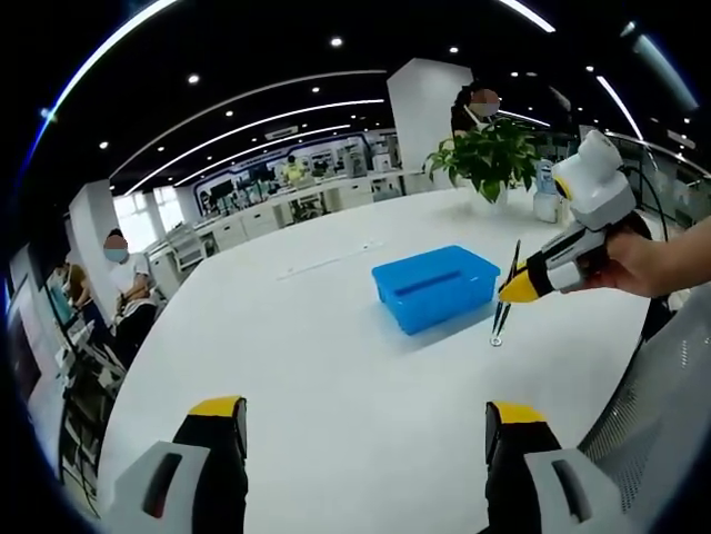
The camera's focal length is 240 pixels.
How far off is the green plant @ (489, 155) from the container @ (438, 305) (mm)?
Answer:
513 millimeters
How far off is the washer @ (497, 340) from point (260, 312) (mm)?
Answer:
412 millimeters
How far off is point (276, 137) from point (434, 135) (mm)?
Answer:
3606 millimeters
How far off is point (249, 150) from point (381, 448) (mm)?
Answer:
5721 millimeters
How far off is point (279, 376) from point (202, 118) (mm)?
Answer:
4252 millimeters
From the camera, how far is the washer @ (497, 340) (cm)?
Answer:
I'd estimate 26.2 centimeters.
